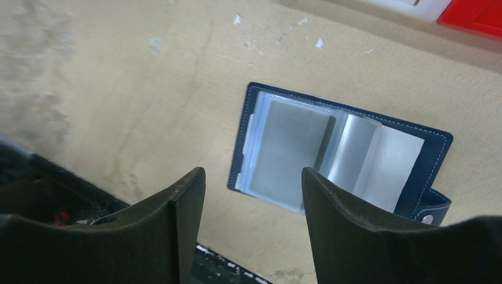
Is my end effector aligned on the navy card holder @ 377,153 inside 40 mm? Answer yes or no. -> No.
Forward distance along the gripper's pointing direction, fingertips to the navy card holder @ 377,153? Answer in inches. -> 1.2 in in the pointing direction.
